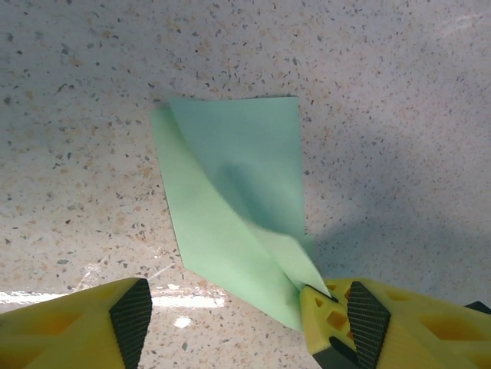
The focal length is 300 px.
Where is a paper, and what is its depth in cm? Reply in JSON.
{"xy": [229, 244], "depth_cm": 18.8}
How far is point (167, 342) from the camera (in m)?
0.178
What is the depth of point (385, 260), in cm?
26.9
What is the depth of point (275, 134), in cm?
19.4
